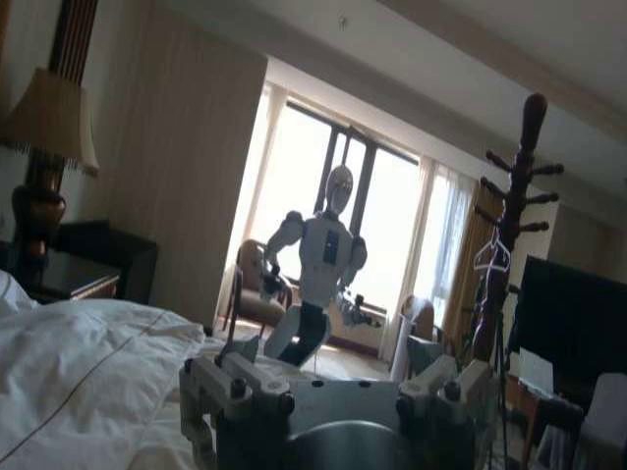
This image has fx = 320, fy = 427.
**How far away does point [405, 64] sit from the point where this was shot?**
Somewhere near 121.0 in.

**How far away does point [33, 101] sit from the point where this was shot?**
Somewhere near 62.0 in.

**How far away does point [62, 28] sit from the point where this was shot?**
Somewhere near 74.7 in.

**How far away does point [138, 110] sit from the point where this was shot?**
Somewhere near 119.8 in.

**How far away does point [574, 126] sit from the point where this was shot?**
Somewhere near 119.4 in.

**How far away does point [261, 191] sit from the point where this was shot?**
Somewhere near 168.6 in.

